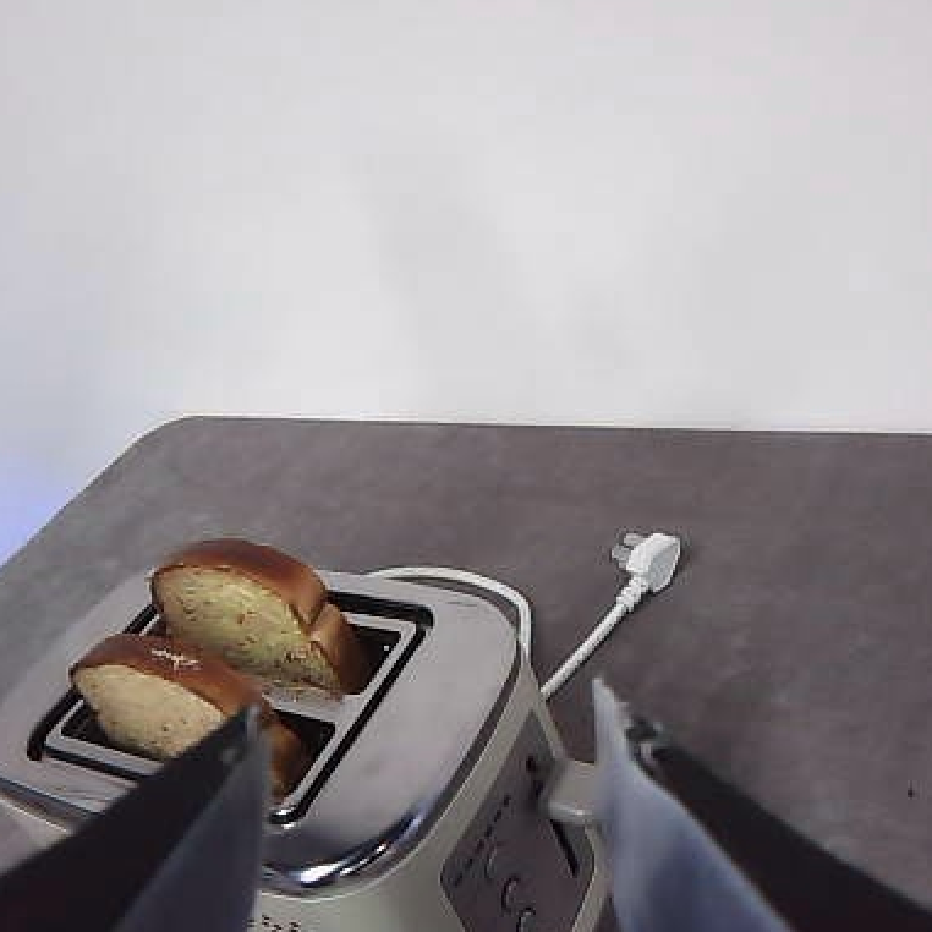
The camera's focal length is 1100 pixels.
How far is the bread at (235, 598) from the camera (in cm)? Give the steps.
Real size ≈ 10.7 cm
Opposite edges: (162, 563), (365, 660)
Apparent size = sqrt((365 - 162)^2 + (660 - 563)^2) = 225 px
Depth = focal length * real size / apparent size = 1100 * 10.7 / 225 = 52.3 cm
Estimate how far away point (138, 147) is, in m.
0.95
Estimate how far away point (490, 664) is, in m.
0.45
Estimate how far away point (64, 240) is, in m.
1.08
